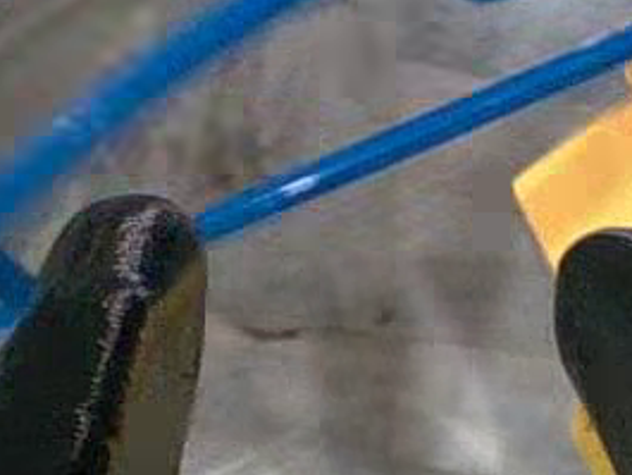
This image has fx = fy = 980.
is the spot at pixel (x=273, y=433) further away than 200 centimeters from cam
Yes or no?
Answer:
No
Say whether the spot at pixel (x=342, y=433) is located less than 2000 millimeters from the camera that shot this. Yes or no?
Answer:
Yes
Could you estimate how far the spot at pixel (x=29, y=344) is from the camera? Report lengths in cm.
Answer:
7.2 centimeters
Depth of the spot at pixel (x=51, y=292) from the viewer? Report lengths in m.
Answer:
0.080 meters
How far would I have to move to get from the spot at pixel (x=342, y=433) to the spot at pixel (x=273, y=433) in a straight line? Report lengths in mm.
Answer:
75 millimeters
